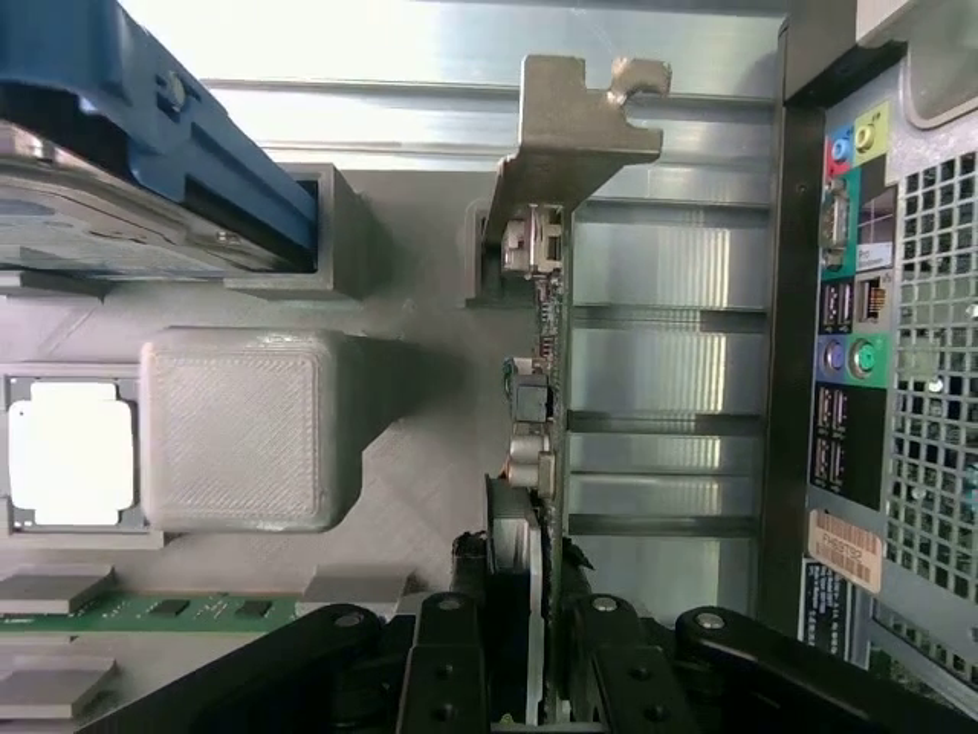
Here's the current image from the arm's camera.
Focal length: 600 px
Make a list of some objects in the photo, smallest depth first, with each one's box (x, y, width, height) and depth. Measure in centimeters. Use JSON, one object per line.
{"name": "blue hard drive caddy", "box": [0, 0, 321, 272], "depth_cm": 7.2}
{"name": "motherboard I/O panel", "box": [810, 102, 87, 407], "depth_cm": 19.0}
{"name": "green RAM module", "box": [0, 592, 296, 43], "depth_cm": 20.5}

